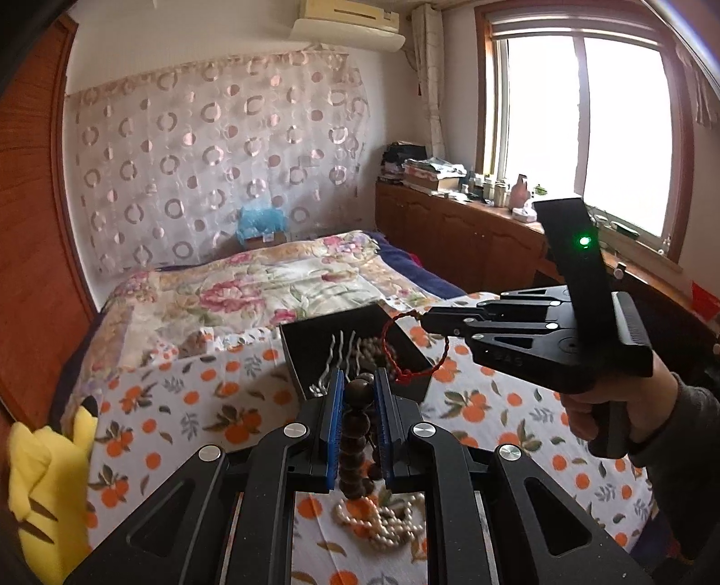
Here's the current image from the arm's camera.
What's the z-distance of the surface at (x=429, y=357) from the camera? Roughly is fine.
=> ~35 centimeters
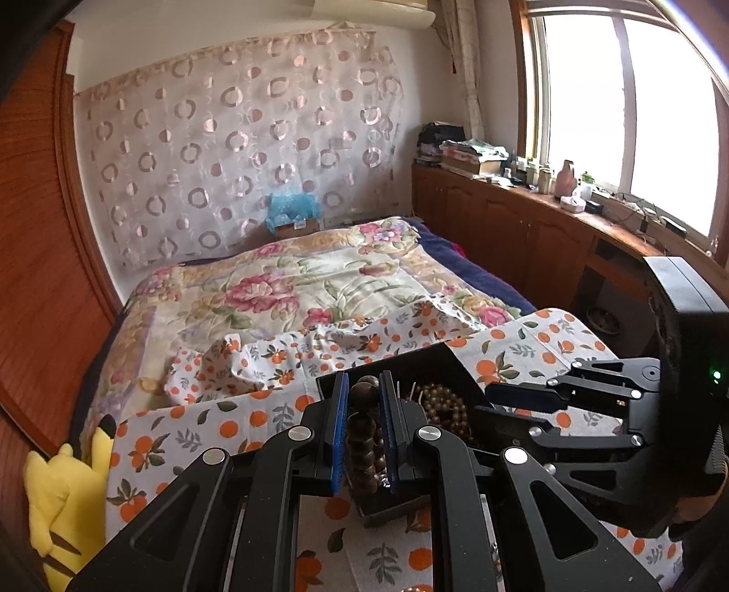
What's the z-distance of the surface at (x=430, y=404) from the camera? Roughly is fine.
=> ~25 centimeters
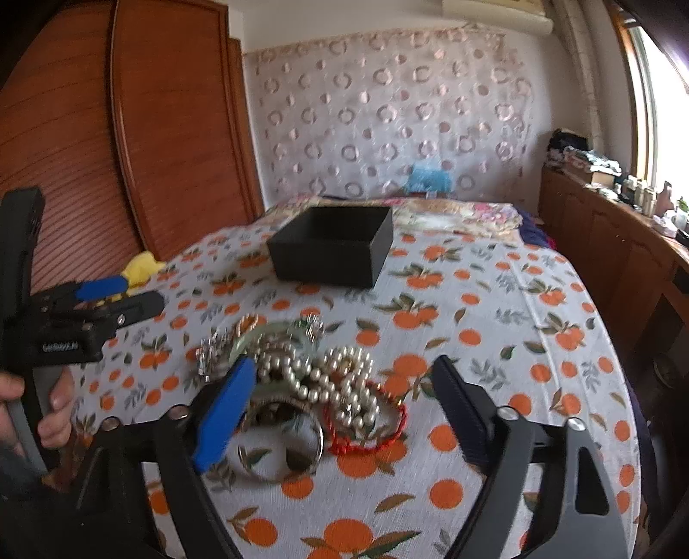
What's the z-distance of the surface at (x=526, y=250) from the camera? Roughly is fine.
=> ~33 centimeters
